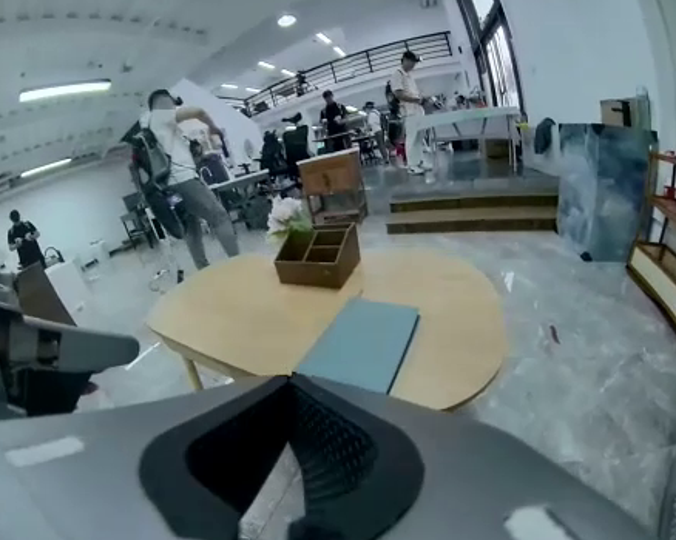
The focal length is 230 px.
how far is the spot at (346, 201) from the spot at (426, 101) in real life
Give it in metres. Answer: It's about 1.722 metres.
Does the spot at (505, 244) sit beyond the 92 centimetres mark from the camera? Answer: Yes.
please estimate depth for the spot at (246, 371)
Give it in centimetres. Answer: Somewhere near 37.5 centimetres.
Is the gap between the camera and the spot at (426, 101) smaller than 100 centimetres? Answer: No.
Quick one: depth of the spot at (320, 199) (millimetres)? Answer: Around 2677 millimetres.
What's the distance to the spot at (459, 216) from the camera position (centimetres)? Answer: I'd estimate 184.8 centimetres.
